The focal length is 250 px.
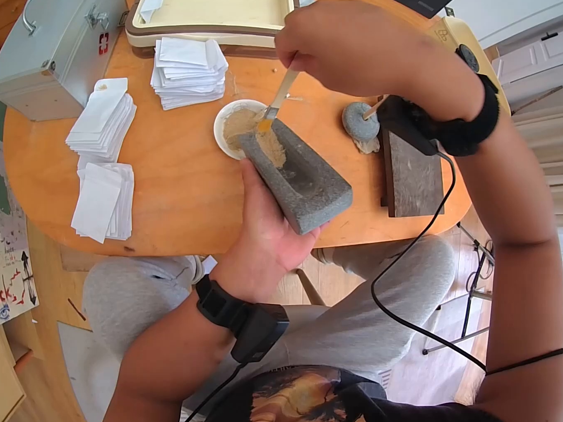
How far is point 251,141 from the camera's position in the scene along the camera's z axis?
1.001 ft

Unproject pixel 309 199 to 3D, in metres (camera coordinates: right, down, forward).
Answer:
(0.025, -0.011, 0.225)

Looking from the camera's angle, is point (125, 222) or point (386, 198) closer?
point (125, 222)

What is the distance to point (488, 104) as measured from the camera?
0.122 meters

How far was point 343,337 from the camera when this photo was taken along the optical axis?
446 mm

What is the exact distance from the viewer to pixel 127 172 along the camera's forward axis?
290 mm

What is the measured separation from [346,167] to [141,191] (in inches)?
13.14

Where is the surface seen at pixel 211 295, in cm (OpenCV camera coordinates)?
(-7.0, 8.3, 23.5)

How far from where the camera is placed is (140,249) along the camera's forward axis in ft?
1.071

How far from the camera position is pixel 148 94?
1.090 ft

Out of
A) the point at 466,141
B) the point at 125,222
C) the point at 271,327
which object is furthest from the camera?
the point at 125,222

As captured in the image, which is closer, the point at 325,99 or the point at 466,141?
the point at 466,141

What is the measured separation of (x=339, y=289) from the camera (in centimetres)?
120.6

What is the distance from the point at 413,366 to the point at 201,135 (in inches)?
74.24

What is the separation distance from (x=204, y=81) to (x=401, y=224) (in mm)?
432

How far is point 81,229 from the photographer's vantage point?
0.855 ft

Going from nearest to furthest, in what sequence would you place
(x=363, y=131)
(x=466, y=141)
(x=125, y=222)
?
(x=466, y=141)
(x=125, y=222)
(x=363, y=131)

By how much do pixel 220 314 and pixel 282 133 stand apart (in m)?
0.215

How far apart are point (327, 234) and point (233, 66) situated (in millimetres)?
325

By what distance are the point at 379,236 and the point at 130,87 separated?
509 mm

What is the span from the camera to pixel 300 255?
273 millimetres

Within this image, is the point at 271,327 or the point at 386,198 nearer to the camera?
the point at 271,327

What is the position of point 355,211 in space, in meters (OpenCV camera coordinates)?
(0.129, 0.001, 0.428)
